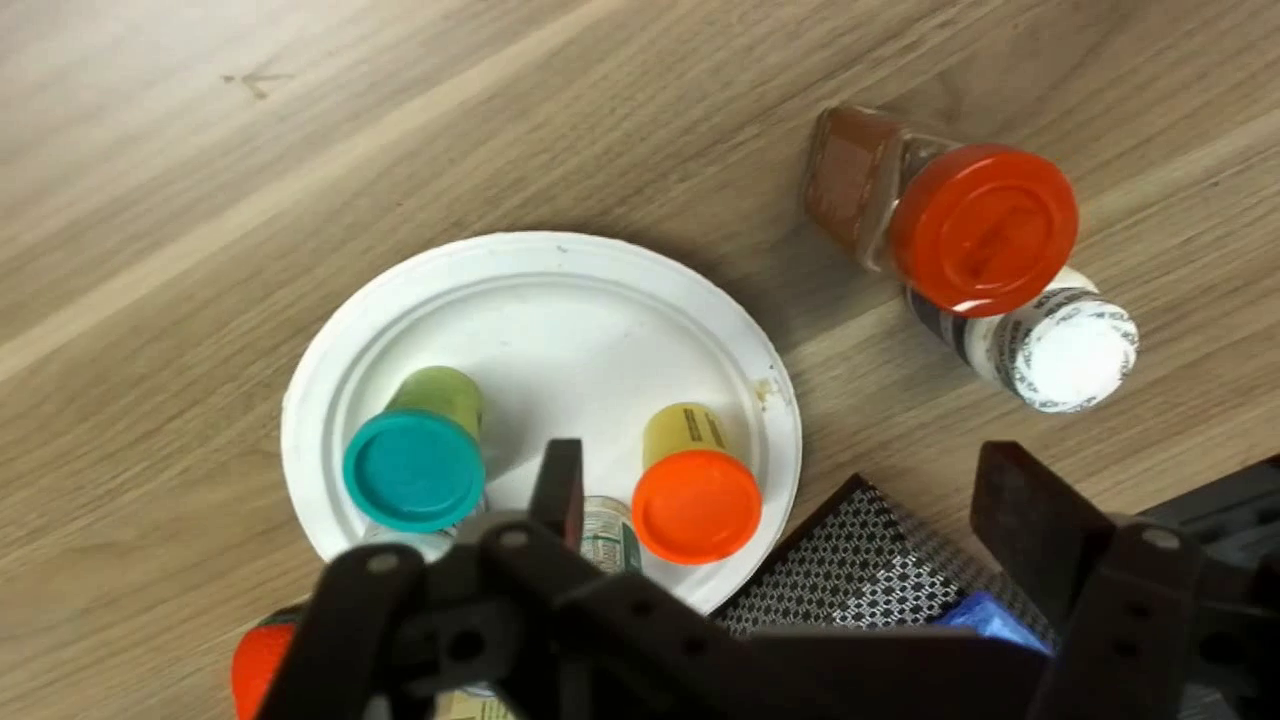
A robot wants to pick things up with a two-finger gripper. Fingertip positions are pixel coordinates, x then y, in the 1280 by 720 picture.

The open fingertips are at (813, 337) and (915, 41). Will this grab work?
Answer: No

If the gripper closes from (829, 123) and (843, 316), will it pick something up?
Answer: No

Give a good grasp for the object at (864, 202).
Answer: [[899, 347], [989, 52]]

